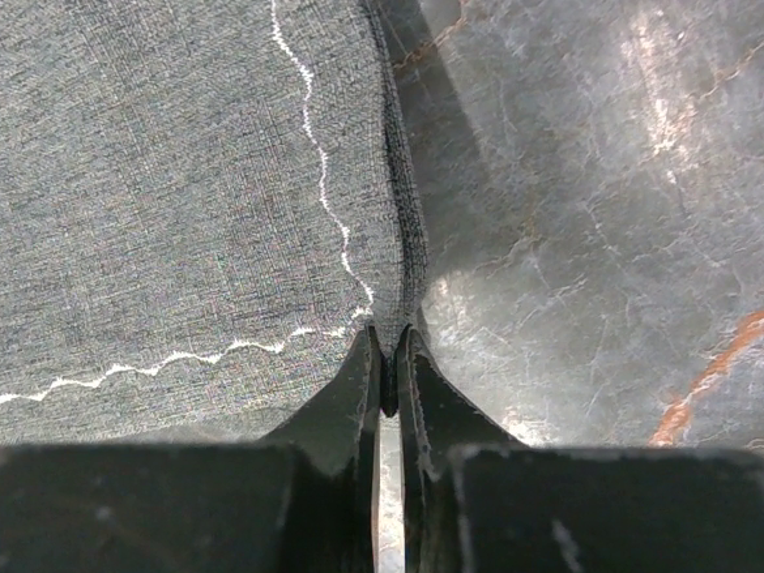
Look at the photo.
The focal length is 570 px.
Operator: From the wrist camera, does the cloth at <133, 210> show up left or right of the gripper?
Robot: I'm going with left.
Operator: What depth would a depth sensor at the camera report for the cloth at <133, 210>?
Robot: It's about 16.3 centimetres away.
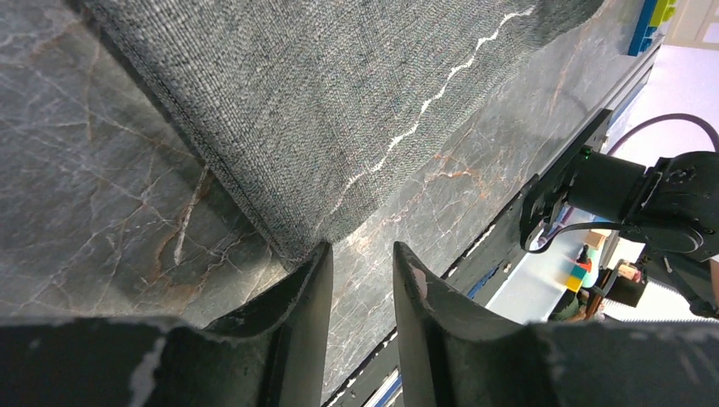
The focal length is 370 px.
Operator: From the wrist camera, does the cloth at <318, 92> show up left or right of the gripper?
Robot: I'm going with left.
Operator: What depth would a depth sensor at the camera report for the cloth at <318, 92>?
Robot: It's about 11.4 centimetres away.
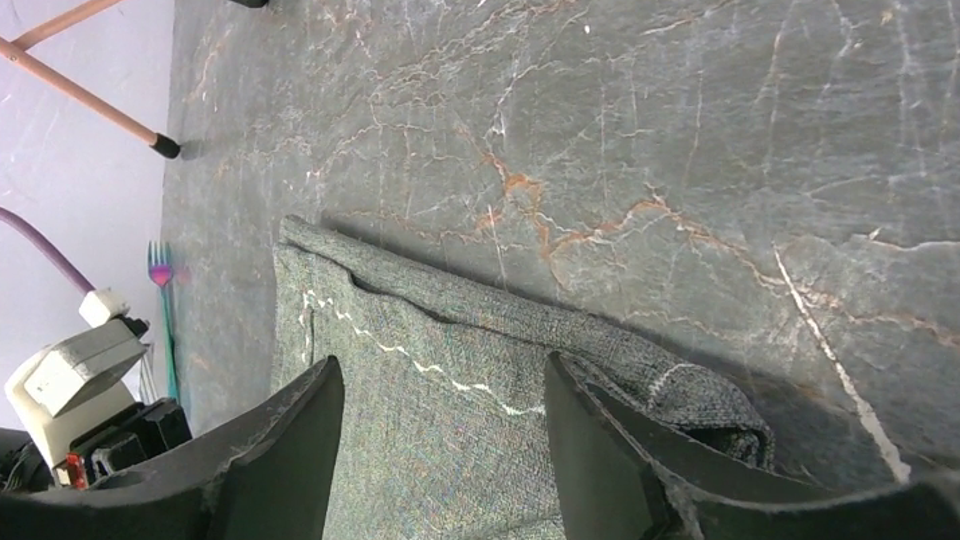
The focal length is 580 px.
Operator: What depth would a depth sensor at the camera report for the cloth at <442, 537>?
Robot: It's about 20.0 centimetres away.
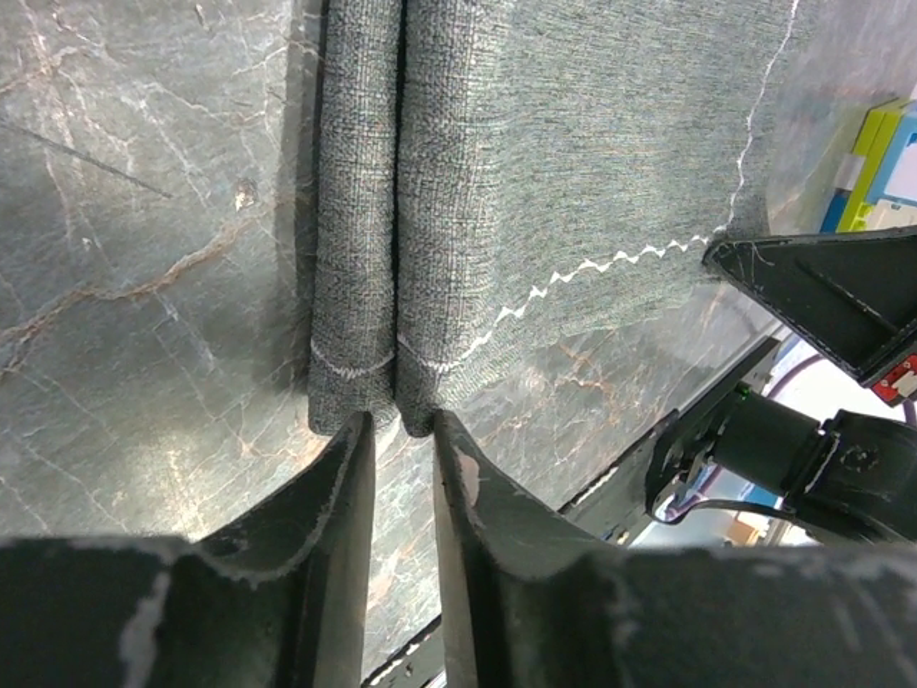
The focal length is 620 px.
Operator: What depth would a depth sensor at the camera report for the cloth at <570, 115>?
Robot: It's about 18.4 centimetres away.
